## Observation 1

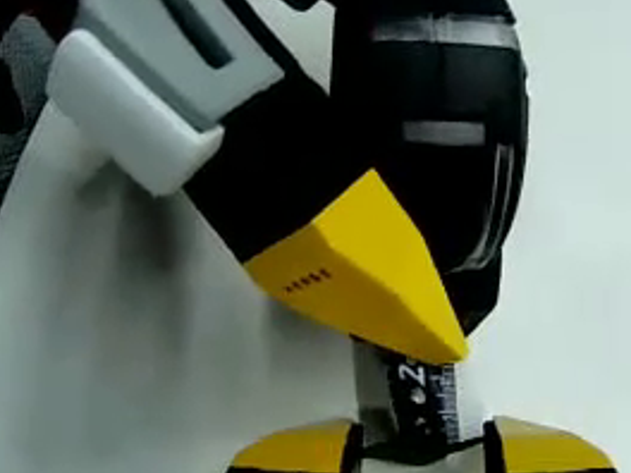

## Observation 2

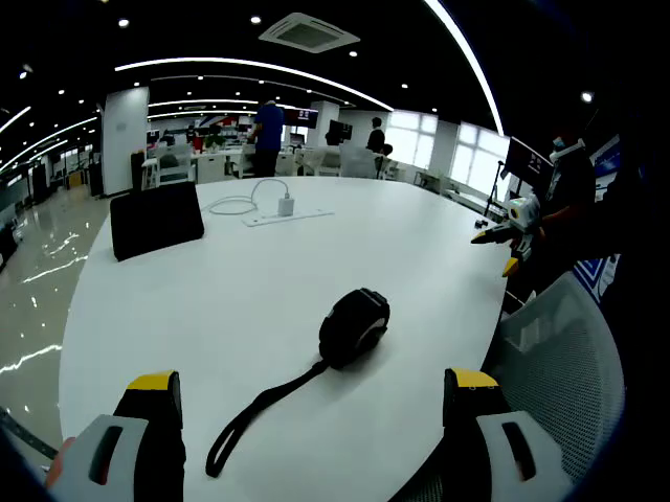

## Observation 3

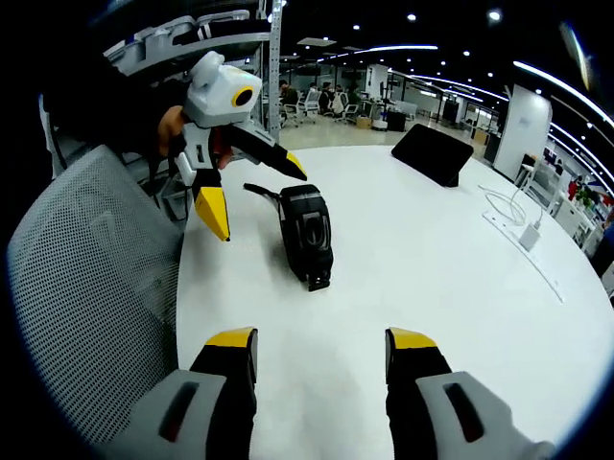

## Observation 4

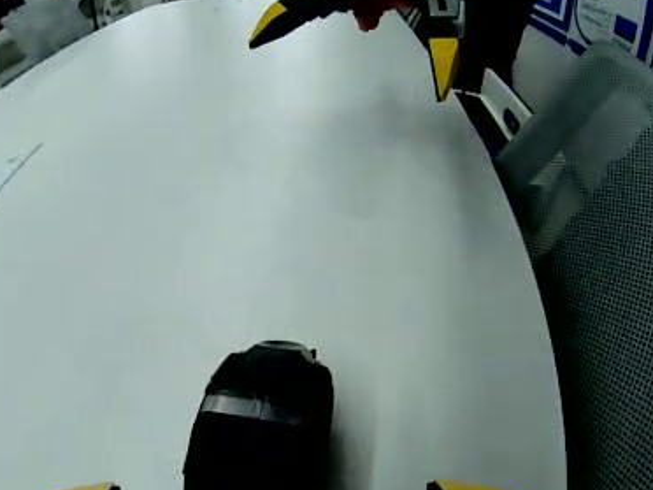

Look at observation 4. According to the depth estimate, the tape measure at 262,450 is 9.3 centimeters from the camera.
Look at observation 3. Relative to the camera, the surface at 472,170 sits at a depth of 58.8 centimeters.
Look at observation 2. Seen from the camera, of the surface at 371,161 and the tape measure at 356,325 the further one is the surface at 371,161.
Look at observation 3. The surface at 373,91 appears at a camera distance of 480.2 centimeters.
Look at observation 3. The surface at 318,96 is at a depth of 411.0 centimeters.
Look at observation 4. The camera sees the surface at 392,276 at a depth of 24.7 centimeters.
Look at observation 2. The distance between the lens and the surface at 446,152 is 438.1 centimeters.
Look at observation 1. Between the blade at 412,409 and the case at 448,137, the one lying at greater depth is the blade.
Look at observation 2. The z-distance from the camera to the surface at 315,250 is 48.5 centimeters.
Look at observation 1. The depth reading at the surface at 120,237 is 17.5 centimeters.
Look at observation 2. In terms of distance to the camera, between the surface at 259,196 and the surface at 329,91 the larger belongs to the surface at 329,91.
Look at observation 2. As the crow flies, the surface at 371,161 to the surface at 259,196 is 142.0 centimeters.
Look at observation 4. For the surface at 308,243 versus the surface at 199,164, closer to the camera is the surface at 308,243.
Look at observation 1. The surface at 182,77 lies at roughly 8.1 centimeters from the camera.
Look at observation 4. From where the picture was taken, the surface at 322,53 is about 59.3 centimeters away.
